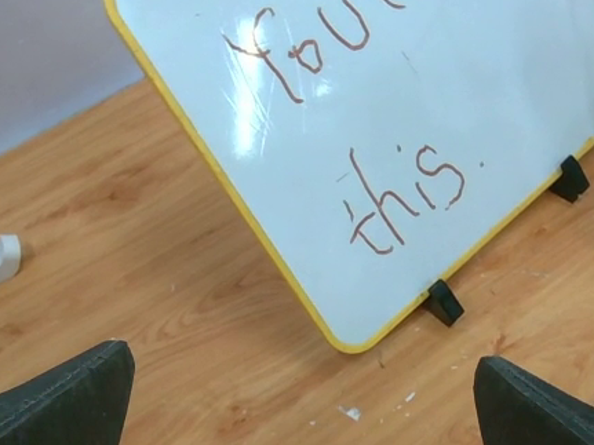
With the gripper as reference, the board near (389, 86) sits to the right.
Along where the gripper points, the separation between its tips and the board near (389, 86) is 27 cm.
